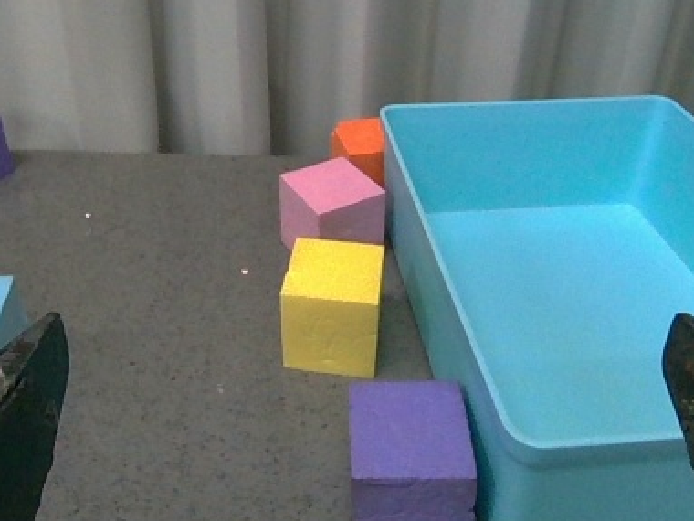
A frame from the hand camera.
Could you say whether the yellow block or the purple cube at x=413, y=470 is closer to the end effector tips? Tell me briefly.

That's the purple cube.

